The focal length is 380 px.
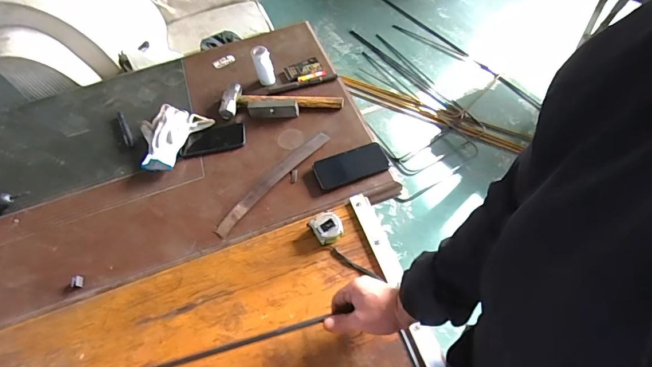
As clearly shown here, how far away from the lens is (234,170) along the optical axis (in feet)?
3.00

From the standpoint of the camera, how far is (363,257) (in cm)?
74.4

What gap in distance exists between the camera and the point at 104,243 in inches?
32.22

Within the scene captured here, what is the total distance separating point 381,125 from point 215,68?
99.1 cm

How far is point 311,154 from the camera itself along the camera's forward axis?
887mm

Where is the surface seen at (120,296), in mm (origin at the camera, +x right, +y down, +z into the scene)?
(-393, 216, 765)

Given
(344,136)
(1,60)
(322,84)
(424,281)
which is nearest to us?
(424,281)

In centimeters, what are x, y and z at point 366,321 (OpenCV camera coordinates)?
(6.2, 20.3, 57.2)

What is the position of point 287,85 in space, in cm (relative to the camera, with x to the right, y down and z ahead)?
(-10.3, -26.4, 102.9)

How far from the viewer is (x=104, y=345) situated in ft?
2.36

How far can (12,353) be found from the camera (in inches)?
28.71

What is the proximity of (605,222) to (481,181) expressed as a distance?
1.53 metres

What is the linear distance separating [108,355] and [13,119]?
81.8 cm

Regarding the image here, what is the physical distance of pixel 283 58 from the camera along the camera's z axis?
45.40 inches

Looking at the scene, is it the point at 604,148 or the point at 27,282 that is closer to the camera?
the point at 604,148

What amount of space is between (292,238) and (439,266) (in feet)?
1.16

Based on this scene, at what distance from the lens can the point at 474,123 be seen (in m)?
1.84

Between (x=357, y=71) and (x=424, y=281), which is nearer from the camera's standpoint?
(x=424, y=281)

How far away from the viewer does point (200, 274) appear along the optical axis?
767mm

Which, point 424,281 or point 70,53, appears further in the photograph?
point 70,53

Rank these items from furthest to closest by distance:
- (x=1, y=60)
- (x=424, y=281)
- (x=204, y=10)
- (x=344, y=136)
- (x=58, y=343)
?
(x=204, y=10) → (x=1, y=60) → (x=344, y=136) → (x=58, y=343) → (x=424, y=281)

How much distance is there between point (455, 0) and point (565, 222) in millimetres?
2664

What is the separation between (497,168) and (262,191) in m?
1.23
